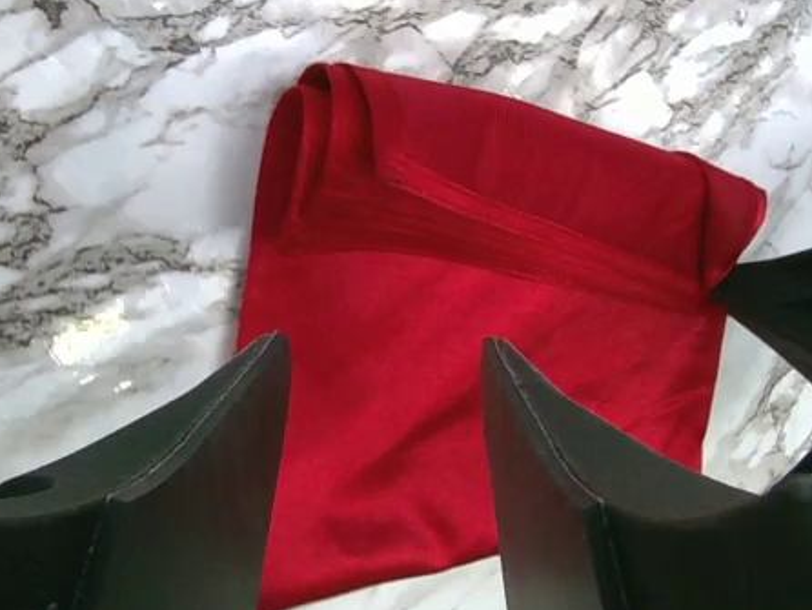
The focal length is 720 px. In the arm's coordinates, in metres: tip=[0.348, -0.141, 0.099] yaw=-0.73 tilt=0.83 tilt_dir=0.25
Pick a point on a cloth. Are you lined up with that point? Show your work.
Cloth: at (434, 219)
Where the gripper would land, going straight down: (253, 278)
Offset right in the picture: about 0.057 m
Offset up in the picture: about 0.015 m
Picture right, in the arm's axes = (cos(yaw), sin(yaw)) = (cos(-0.73), sin(-0.73)) = (0.745, -0.667)
Picture up, in the arm's axes = (-sin(yaw), cos(yaw)) = (0.667, 0.745)
Move = offset right * picture right + offset up * picture up = 0.057 * (0.745, -0.667) + 0.015 * (0.667, 0.745) = (0.052, -0.027) m
Target = tip + move = (0.348, -0.141) + (0.052, -0.027) = (0.400, -0.168) m
Length of the move = sqrt(0.052^2 + (-0.027)^2) = 0.059 m
Lined up (within 0.02 m)? 0.059 >= 0.02, so no
